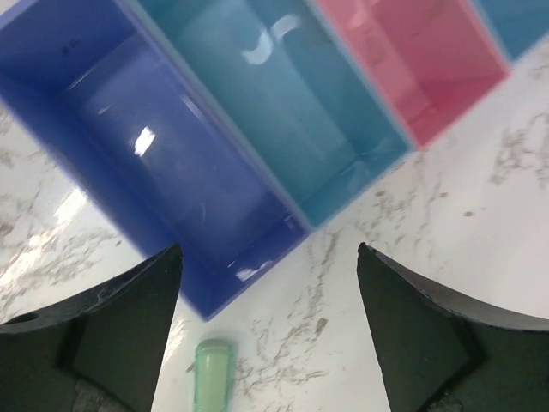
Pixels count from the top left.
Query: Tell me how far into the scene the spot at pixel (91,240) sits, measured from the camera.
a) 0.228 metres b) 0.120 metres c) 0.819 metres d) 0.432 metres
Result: a
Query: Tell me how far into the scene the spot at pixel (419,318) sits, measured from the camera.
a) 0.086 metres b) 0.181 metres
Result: a
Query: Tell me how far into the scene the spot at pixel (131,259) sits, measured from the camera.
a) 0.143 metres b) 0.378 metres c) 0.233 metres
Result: c
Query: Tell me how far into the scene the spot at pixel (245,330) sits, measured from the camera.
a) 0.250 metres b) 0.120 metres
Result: a
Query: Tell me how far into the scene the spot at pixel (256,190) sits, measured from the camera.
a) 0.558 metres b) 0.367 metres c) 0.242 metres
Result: c
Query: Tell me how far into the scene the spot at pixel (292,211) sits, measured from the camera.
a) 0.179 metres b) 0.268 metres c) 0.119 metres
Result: a
